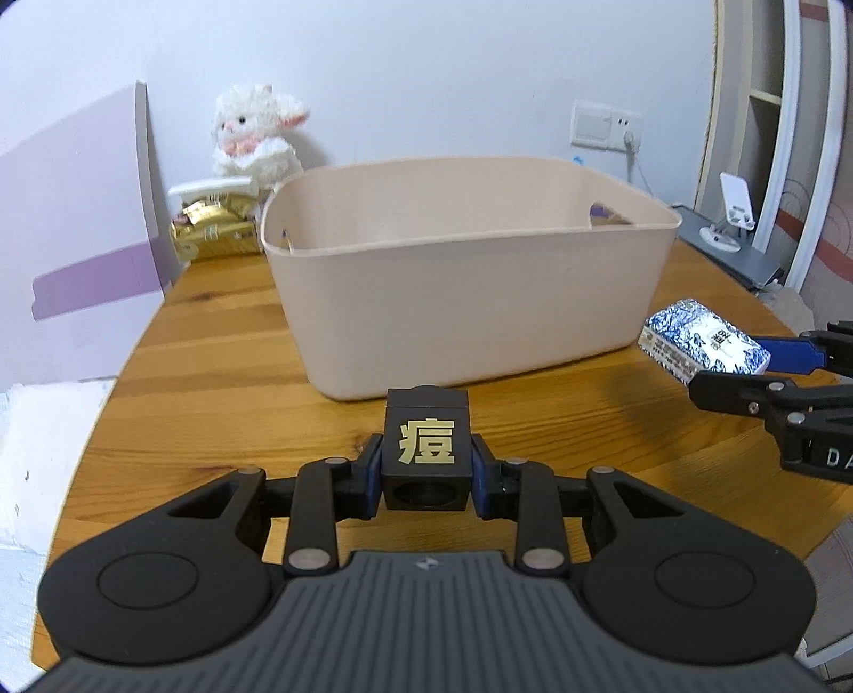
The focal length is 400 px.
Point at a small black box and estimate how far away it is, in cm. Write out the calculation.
Position in the image: (427, 424)
Edge pixels: (426, 385), (426, 509)
Span in the image = 509 - 385 = 124 px
Actual span ~ 4.6 cm
Depth = focal length * actual span / span in the image = 400 * 4.6 / 124 = 14.8 cm
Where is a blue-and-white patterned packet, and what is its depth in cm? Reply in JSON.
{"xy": [685, 338], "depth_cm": 16.7}
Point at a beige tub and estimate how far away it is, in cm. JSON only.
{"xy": [413, 273], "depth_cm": 20.2}
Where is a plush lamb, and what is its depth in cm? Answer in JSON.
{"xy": [253, 121], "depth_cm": 47.3}
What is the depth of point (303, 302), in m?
0.21
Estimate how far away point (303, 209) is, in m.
0.34
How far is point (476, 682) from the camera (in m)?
0.04
